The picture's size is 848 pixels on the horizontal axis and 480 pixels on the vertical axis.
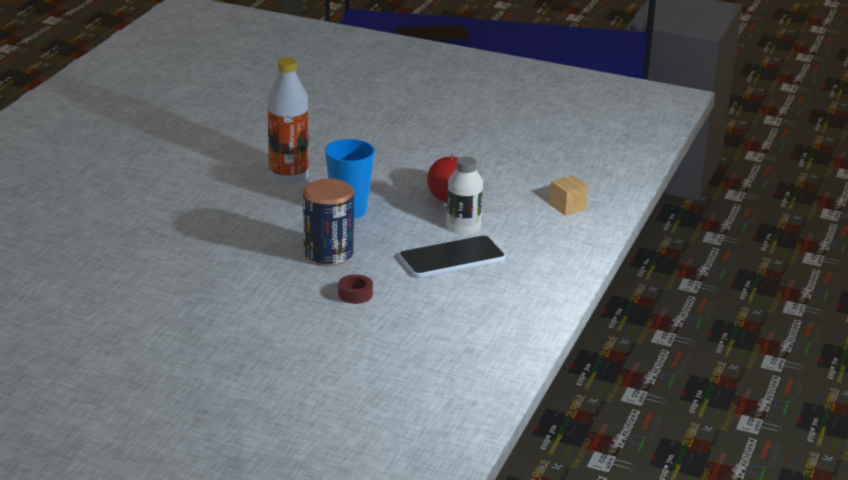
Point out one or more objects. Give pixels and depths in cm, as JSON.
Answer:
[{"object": "cup", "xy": [352, 168], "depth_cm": 250.7}, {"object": "block", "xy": [568, 195], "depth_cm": 257.4}]

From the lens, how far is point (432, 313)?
233.2 cm

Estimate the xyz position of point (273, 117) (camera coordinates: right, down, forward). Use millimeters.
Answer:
(-236, -192, 2605)

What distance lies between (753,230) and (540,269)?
1575 millimetres

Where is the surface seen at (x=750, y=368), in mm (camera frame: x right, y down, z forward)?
(669, 263, 3395)

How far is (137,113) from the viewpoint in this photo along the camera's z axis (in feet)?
9.396

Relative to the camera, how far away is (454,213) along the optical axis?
2.516 m

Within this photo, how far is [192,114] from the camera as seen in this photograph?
286.7 centimetres

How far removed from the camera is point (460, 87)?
2.997 metres

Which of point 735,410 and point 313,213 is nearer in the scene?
point 313,213

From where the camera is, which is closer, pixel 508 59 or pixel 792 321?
pixel 508 59

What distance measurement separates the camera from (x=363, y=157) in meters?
2.567

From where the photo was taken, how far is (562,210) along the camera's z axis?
102.08 inches

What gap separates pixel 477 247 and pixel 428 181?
0.568 ft

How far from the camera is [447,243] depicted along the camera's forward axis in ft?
8.162

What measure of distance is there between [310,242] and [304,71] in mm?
691

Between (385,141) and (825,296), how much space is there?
1308 mm
